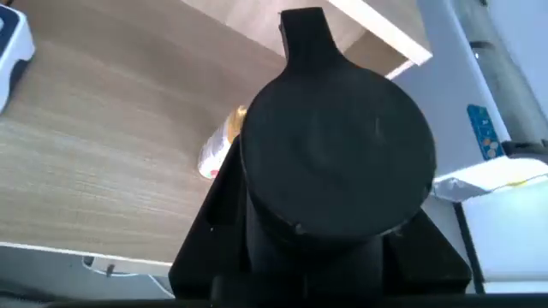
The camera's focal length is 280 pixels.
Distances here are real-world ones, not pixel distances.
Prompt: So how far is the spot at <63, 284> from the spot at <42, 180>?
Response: 72.7 cm

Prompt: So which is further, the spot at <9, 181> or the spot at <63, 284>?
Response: the spot at <63, 284>

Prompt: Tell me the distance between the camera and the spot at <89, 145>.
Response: 35.6 cm

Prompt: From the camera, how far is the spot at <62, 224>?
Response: 31.2 cm

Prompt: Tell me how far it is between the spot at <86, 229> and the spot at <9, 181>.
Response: 9.3 cm

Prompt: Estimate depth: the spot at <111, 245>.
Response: 33.1 cm

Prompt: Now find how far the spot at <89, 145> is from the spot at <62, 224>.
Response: 10.2 cm

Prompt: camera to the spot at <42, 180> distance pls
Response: 31.6 cm

